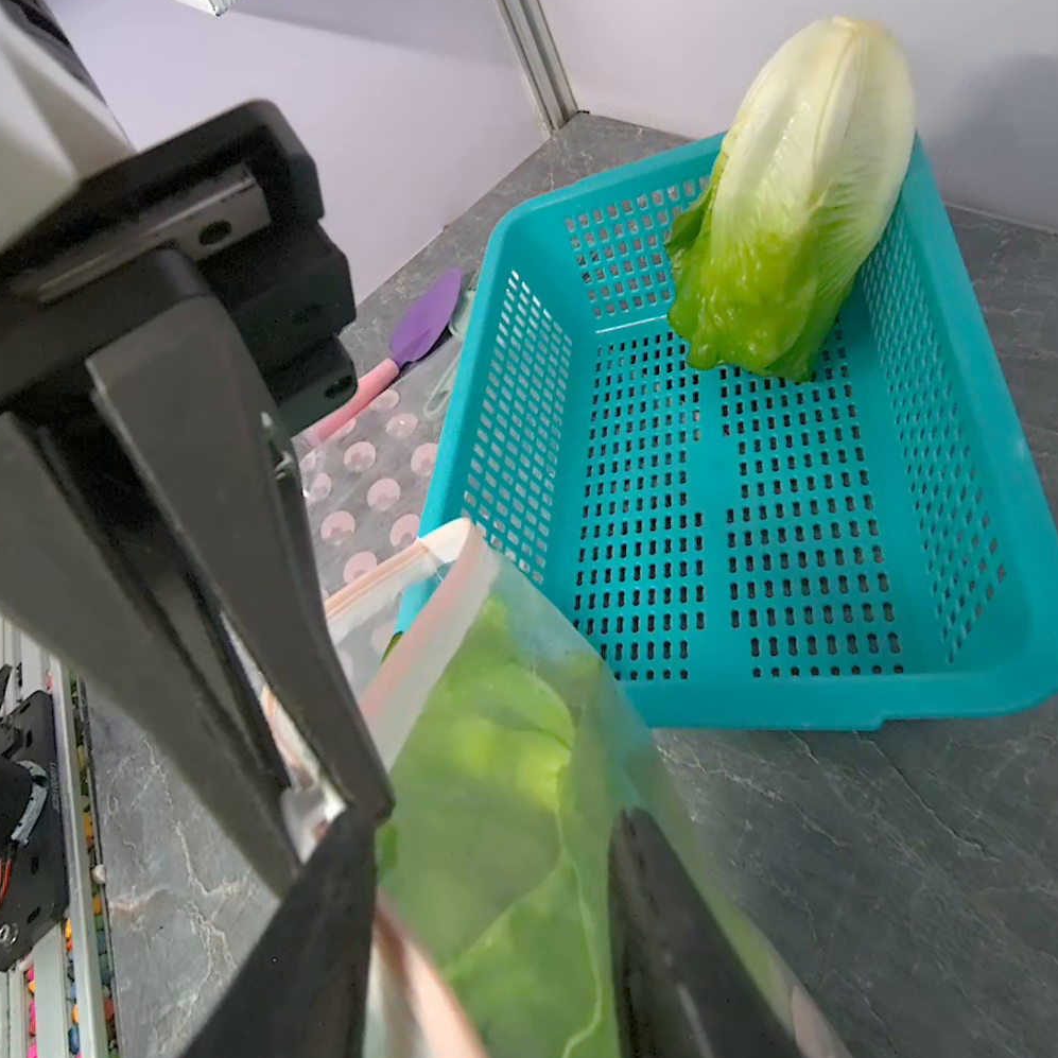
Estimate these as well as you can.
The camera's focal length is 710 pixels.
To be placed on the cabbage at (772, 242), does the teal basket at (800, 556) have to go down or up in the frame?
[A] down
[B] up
B
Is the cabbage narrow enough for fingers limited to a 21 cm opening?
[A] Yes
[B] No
A
